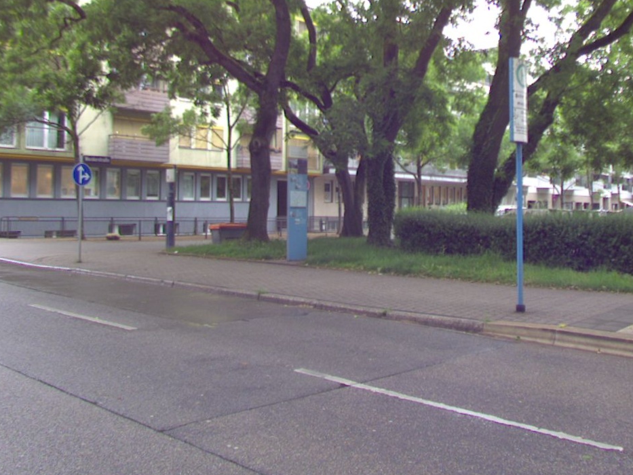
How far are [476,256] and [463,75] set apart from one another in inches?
408

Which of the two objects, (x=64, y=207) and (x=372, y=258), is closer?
(x=372, y=258)

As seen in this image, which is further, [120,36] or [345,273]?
[120,36]

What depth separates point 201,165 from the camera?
141 feet

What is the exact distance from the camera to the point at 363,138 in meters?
17.9

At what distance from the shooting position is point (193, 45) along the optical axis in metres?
22.4

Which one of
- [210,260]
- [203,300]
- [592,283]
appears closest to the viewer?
[592,283]

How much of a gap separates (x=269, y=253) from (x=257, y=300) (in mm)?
6228

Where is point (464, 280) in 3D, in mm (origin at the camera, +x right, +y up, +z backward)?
(2835, -790, -12789)

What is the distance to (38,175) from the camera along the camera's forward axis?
121 ft

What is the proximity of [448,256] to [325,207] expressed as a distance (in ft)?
119

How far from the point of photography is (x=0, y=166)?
35399mm

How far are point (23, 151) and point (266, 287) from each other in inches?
1043

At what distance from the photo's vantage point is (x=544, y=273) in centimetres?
1291

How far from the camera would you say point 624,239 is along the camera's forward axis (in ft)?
43.9

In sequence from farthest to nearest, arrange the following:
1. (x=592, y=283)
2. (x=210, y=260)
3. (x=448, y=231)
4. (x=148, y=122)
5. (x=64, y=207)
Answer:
(x=148, y=122), (x=64, y=207), (x=210, y=260), (x=448, y=231), (x=592, y=283)

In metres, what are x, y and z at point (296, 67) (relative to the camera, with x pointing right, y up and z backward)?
(-0.70, 6.11, -24.76)

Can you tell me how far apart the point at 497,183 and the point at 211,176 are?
26.6 meters

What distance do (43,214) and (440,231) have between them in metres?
26.8

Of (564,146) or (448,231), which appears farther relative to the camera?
(564,146)

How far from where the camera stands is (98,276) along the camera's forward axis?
16031mm

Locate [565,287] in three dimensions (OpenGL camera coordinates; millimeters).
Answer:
(4261, -828, -11353)

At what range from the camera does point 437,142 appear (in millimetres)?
33725
